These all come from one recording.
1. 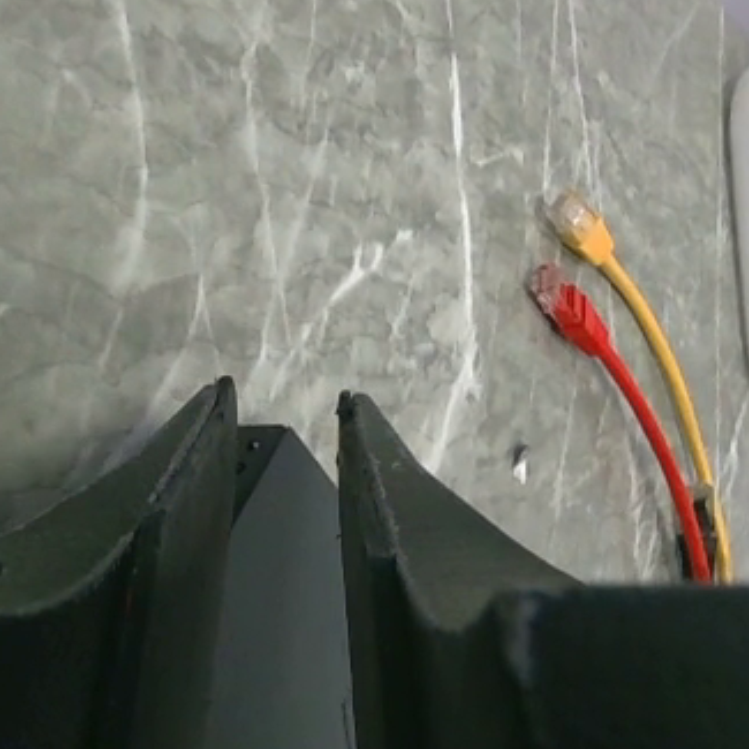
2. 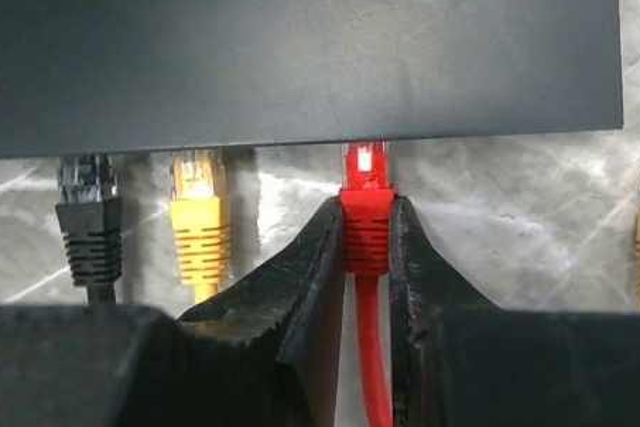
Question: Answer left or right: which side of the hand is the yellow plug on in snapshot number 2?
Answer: Left.

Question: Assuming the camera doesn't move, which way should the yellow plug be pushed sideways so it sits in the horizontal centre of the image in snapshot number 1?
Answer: Left.

